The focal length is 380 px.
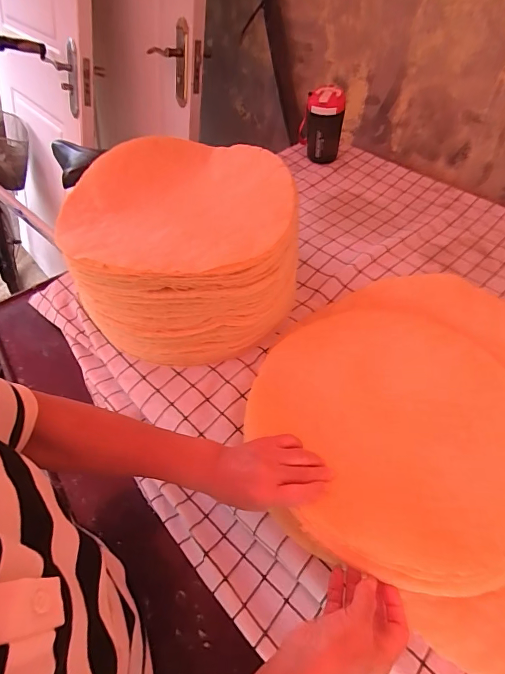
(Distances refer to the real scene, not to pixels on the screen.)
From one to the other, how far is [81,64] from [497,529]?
141.2cm

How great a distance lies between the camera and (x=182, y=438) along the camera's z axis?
1.402ft

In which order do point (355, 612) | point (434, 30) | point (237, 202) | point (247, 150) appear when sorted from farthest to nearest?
point (434, 30) → point (247, 150) → point (237, 202) → point (355, 612)

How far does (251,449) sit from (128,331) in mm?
260

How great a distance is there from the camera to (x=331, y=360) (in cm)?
55.3

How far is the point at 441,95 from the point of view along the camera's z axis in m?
0.865

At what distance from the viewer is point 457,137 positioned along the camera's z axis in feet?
2.924

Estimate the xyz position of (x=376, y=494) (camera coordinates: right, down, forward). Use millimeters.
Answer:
(140, 177, 424)

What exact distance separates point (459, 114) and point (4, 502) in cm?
108.6

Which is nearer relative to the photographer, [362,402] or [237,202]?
[362,402]

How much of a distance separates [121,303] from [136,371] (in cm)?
12.9

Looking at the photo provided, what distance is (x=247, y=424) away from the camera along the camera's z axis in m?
0.530

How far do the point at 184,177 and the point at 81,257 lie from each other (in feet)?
0.761

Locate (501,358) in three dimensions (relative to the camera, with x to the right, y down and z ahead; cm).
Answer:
(36.1, 3.1, 54.5)

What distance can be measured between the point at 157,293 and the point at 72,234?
175 mm

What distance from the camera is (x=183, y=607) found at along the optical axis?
442mm

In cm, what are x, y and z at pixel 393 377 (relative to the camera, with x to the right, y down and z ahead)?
(19.7, 5.6, 52.7)

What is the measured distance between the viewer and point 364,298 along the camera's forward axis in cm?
64.0

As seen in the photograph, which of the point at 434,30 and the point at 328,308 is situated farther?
the point at 434,30

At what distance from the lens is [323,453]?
1.544 ft

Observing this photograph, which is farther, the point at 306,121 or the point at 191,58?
the point at 191,58

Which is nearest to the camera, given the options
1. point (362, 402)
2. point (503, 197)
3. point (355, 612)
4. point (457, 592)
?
point (355, 612)

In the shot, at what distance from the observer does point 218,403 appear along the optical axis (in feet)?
1.812
